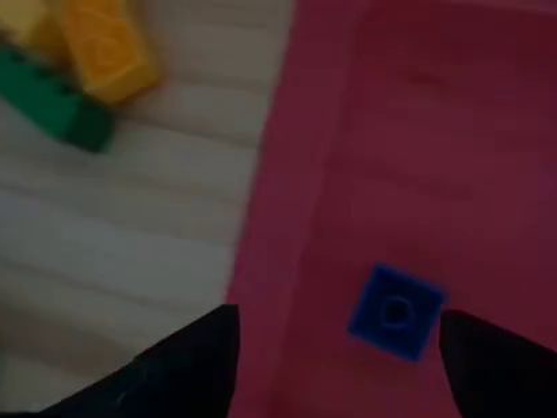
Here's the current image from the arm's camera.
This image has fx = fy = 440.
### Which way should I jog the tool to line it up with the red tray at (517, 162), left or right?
right

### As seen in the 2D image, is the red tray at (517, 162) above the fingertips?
yes

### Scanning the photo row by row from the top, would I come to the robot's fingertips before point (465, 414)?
yes

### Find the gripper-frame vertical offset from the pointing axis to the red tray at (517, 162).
up by 0.8 inches

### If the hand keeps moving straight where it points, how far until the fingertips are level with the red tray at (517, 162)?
4.2 inches

